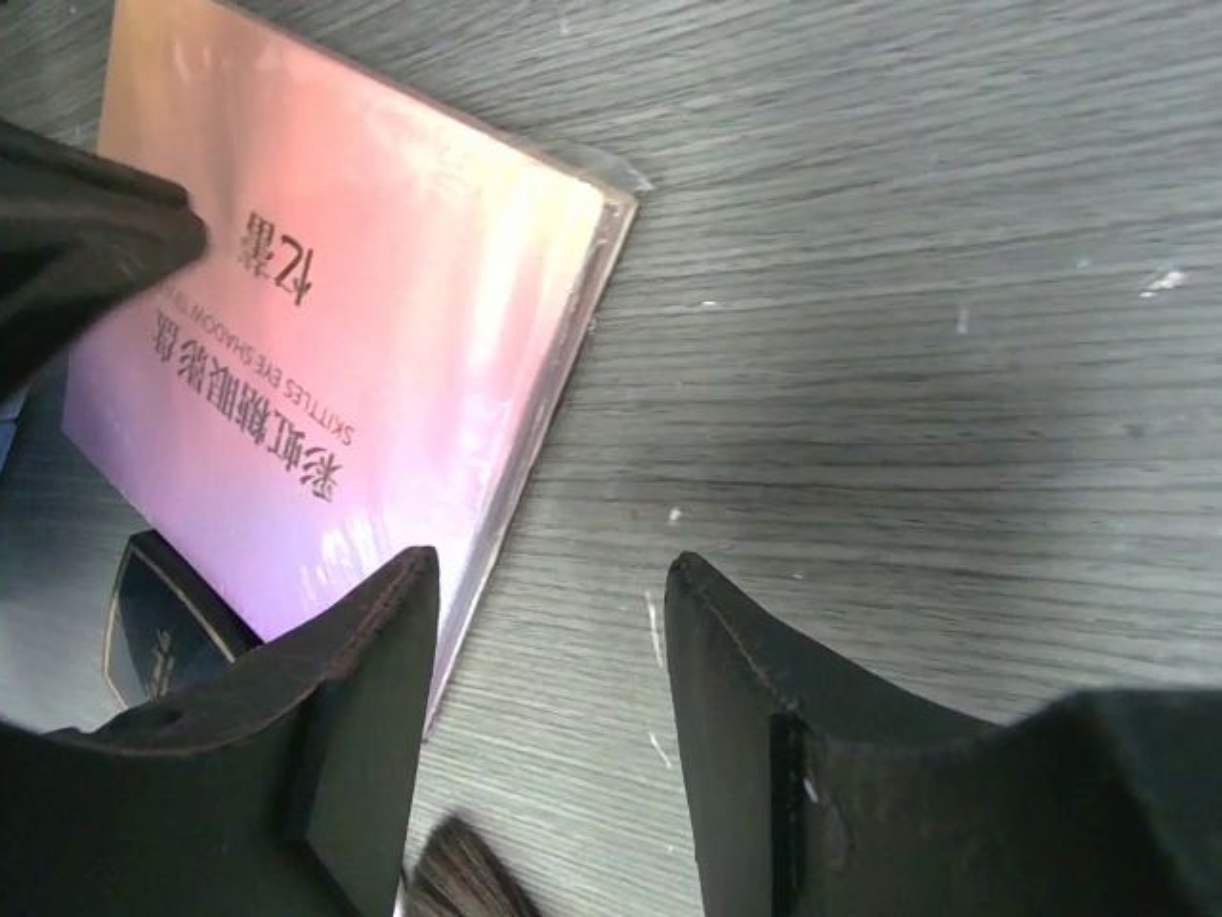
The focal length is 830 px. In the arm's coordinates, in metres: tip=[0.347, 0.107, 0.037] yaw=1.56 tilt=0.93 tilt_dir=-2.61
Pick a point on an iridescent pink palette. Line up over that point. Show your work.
Iridescent pink palette: pixel (317, 390)
Spot straight below the gripper: (621, 543)
Gap right in the image: about -0.080 m
Gap up in the image: about 0.031 m
Image right, in the arm's axes = (cos(yaw), sin(yaw)) = (cos(1.56), sin(1.56)) = (0.011, 1.000)
Image up, in the arm's axes = (-sin(yaw), cos(yaw)) = (-1.000, 0.011)
Move = gap right * image right + gap up * image up = -0.080 * (0.011, 1.000) + 0.031 * (-1.000, 0.011) = (-0.032, -0.080) m
Goal = tip + move = (0.347, 0.107) + (-0.032, -0.080) = (0.315, 0.027) m
Length of the move = sqrt((-0.032)^2 + (-0.080)^2) = 0.086 m
Lined up already (within 0.02 m)? 0.086 >= 0.02, so no
